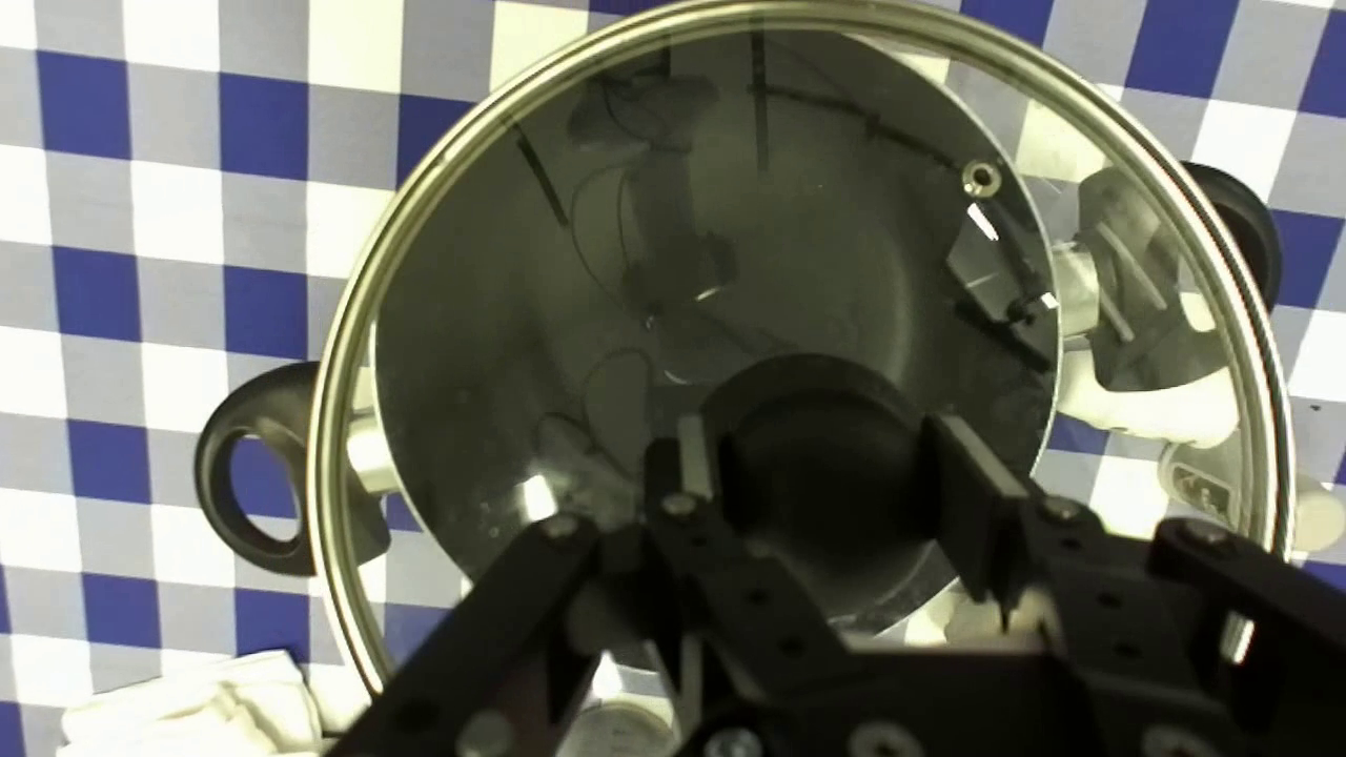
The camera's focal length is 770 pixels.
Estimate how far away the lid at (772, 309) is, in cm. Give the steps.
Actual size ~ 23.8 cm
Endpoints: (320, 379), (1229, 240)
Apparent size = sqrt((1229 - 320)**2 + (379 - 240)**2) = 920 px
Distance from the camera = focal length * actual size / apparent size = 770 * 23.8 / 920 = 19.9 cm
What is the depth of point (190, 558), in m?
0.415
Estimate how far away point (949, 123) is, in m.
0.206
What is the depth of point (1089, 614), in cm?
9.4
